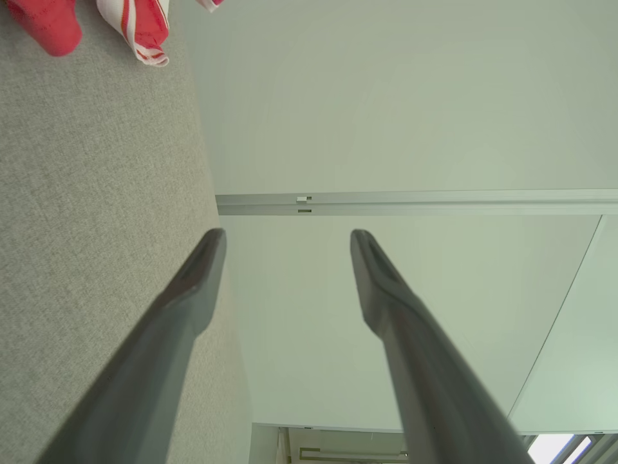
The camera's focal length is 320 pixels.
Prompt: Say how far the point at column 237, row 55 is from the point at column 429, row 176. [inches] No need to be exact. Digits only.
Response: 20

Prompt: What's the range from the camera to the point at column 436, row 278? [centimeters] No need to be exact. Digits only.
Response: 91

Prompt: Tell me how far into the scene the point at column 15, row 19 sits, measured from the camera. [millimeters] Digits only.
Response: 126

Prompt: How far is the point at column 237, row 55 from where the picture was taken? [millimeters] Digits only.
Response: 612

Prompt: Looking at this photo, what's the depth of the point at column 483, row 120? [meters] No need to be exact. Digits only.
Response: 0.69

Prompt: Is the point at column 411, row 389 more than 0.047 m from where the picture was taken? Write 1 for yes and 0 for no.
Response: 1

